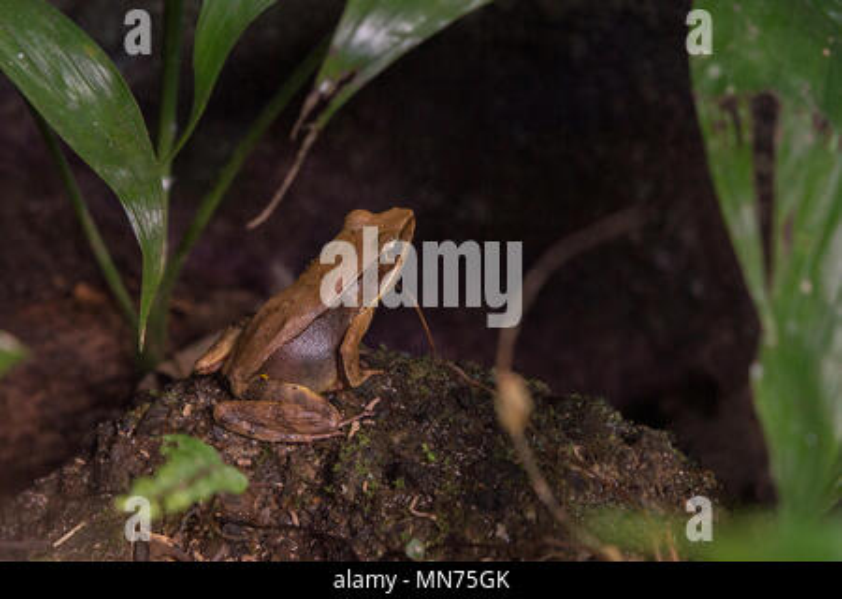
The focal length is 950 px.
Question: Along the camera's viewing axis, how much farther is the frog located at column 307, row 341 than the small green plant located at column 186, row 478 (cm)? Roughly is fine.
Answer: by 4 centimeters

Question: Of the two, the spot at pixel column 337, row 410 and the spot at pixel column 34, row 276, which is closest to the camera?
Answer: I'd say the spot at pixel column 337, row 410.

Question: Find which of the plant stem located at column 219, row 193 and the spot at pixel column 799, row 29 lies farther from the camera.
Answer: The plant stem located at column 219, row 193, I'd say.

